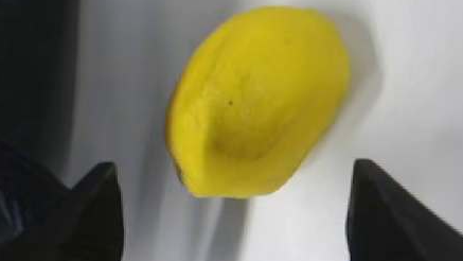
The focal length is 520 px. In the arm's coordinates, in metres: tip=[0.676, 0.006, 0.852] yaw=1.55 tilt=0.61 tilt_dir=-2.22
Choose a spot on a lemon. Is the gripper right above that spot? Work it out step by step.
Lemon: pixel (257, 101)
Where the gripper would land: (286, 166)
Gap right in the image ≈ -0.003 m
Gap up in the image ≈ 0.020 m
Image right, in the arm's axes = (cos(yaw), sin(yaw)) = (cos(1.55), sin(1.55)) = (0.021, 1.000)
Image up, in the arm's axes = (-sin(yaw), cos(yaw)) = (-1.000, 0.021)
Move = gap right × image right + gap up × image up = -0.003 × (0.021, 1.000) + 0.020 × (-1.000, 0.021) = (-0.020, -0.003) m
Goal = tip + move = (0.676, 0.006) + (-0.020, -0.003) = (0.656, 0.003) m
Length of the move = √((-0.020)² + (-0.003)²) = 0.02022 m
Lined up (within 0.02 m)? 0.02022 ≥ 0.02, so no
